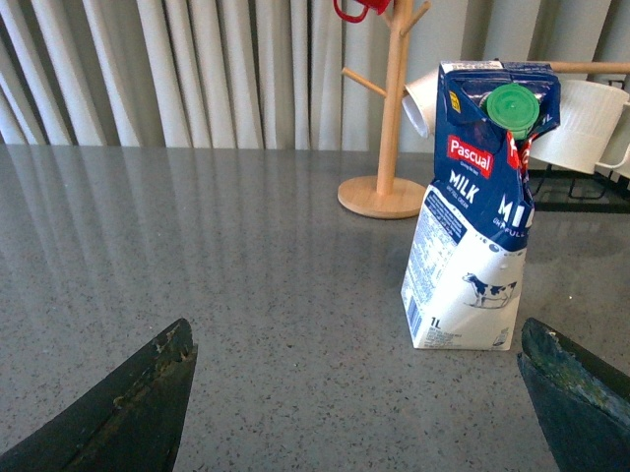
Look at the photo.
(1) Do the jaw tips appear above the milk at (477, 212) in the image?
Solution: No.
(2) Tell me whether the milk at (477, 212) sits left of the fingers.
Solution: No
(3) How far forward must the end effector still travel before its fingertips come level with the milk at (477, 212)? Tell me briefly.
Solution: 14.2 cm more.
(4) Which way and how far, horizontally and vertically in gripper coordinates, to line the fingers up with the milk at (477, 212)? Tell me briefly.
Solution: You'd move 9.2 cm to the right and 3.6 cm down.
